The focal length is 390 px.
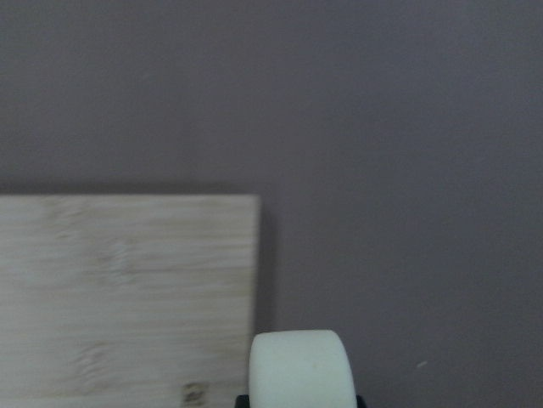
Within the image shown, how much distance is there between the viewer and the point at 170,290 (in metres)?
0.213

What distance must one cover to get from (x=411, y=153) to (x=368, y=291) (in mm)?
93

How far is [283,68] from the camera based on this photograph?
242 millimetres

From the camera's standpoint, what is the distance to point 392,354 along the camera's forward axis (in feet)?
0.826

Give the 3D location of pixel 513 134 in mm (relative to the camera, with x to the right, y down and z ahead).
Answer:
(165, -49, 269)

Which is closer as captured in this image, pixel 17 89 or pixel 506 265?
pixel 17 89

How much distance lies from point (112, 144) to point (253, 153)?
8.1 centimetres

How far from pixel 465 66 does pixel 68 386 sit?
1.011 feet

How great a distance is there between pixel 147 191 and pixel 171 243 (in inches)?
1.44

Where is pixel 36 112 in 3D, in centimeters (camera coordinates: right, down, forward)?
(-13.1, -5.2, 21.9)

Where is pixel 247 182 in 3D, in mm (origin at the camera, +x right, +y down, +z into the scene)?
(-15, -14, 237)

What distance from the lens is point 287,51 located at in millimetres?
242

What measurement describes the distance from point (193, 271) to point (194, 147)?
72 millimetres

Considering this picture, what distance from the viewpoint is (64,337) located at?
20.7cm

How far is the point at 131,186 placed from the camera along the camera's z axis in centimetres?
22.6

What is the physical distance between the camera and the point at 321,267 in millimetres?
245

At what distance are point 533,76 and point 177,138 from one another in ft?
0.805

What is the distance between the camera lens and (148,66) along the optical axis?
229mm

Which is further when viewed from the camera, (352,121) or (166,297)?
(352,121)

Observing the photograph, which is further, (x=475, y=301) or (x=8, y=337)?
(x=475, y=301)

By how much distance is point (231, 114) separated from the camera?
0.775 ft
